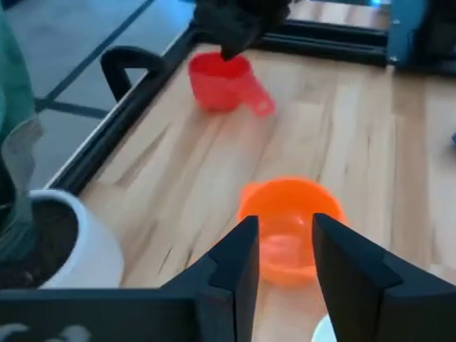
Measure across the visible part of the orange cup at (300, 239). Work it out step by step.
Actual span ~ 8.5 cm
Edges: (275, 178), (315, 276)
Apparent span = sqrt((315 - 275)**2 + (276 - 178)**2) = 106 px
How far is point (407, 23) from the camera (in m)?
0.488
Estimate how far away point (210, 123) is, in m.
0.408
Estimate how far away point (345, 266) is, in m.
0.076
